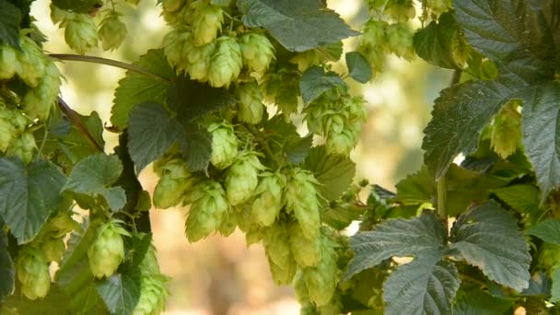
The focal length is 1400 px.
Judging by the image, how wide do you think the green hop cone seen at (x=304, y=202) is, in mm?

21

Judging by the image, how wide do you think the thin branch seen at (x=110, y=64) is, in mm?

4

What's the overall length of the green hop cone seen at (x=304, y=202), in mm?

47

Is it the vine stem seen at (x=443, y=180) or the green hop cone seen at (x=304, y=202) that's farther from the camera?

vine stem

